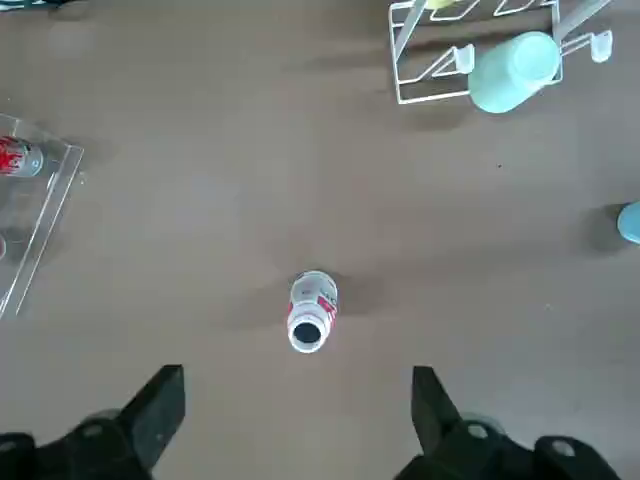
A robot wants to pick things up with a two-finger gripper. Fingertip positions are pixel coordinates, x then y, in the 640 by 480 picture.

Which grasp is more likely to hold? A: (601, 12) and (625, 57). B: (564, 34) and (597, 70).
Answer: B

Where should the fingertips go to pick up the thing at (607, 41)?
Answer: [[567, 31], [589, 78]]

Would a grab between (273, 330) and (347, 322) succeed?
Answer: Yes

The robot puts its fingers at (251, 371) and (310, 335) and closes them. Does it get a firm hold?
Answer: No

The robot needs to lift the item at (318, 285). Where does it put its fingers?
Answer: [[271, 316], [346, 331]]

